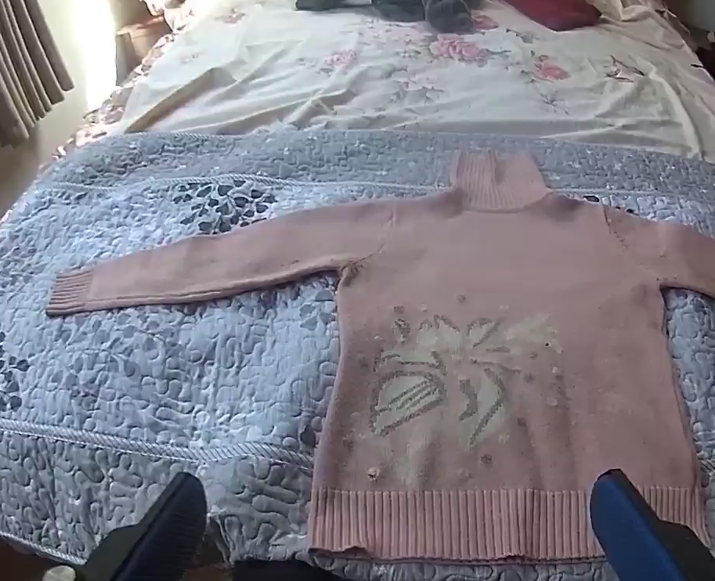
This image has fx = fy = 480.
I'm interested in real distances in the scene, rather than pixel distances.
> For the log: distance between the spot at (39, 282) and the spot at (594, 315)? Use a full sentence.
Taking depth into account, the spot at (39, 282) and the spot at (594, 315) are 0.849 m apart.
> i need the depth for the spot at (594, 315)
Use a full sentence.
The spot at (594, 315) is at a depth of 0.575 m.
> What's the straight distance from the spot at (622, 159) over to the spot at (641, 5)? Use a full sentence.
The Euclidean distance from the spot at (622, 159) to the spot at (641, 5) measures 1.002 m.
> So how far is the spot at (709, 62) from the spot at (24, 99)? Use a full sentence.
As the crow flies, the spot at (709, 62) to the spot at (24, 99) is 2.524 m.
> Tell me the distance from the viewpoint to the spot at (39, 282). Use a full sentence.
Looking through the camera, the spot at (39, 282) is about 0.681 m away.
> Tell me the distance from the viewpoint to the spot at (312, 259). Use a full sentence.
The photo places the spot at (312, 259) at a depth of 0.686 m.
